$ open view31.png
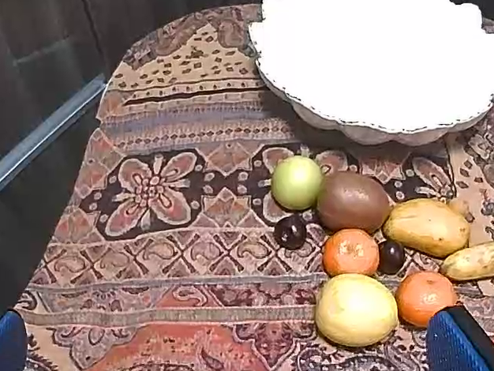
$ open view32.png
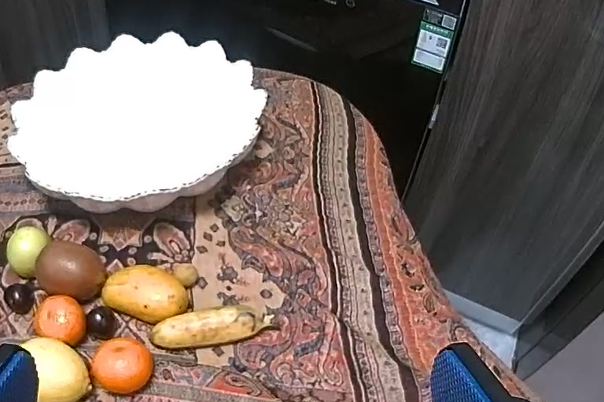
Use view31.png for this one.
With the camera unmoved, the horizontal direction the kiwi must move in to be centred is left.
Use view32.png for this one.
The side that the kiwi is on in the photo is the left.
